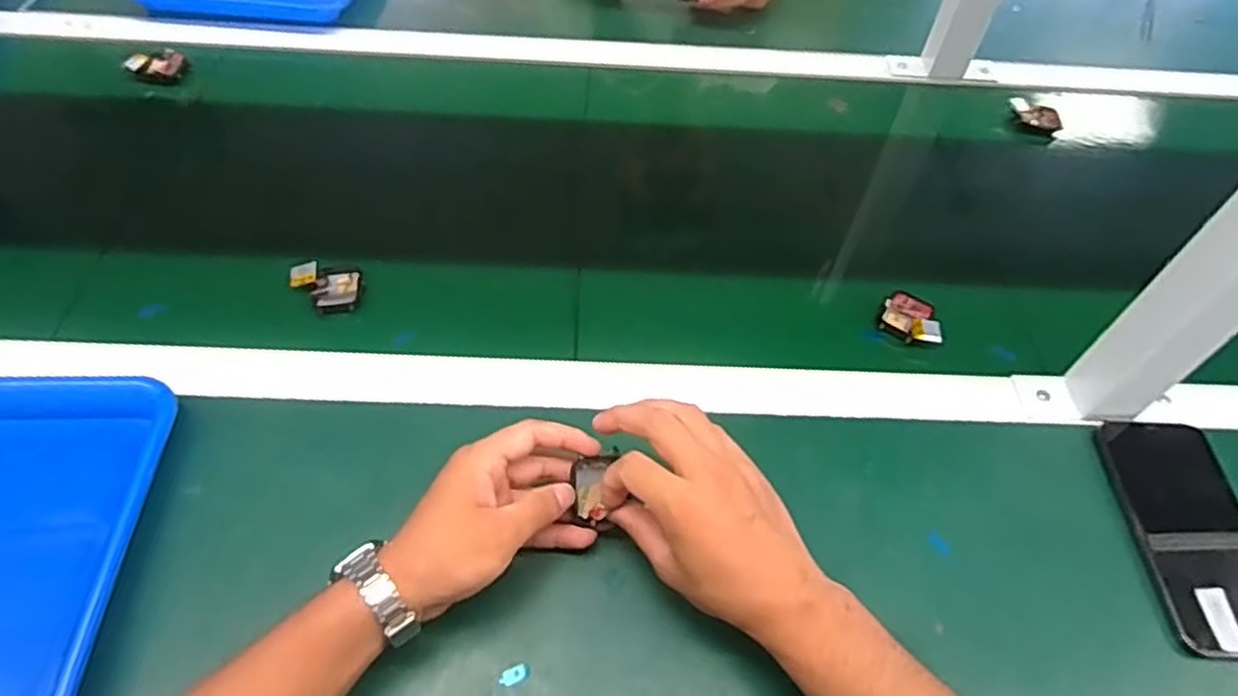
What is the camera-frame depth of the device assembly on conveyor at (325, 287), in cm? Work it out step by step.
Edge pixels: (288, 285), (363, 285)
Physical size parallel to the image plane ≈ 5.9 cm
Apparent size = 363 − 288 = 75 px
Focal length ≈ 730 px
Distance from the camera = focal length × physical size / apparent size = 730 × 5.9 / 75 = 57.4 cm
